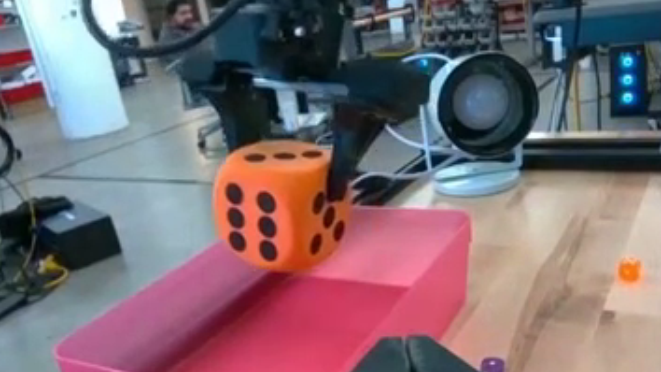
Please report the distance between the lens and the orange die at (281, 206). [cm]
39.8 centimeters
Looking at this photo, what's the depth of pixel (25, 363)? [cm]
227.7 centimeters
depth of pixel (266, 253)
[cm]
41.1 centimeters
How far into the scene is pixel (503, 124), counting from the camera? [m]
0.654 meters
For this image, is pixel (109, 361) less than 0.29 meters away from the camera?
no
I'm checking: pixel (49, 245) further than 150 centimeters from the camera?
yes
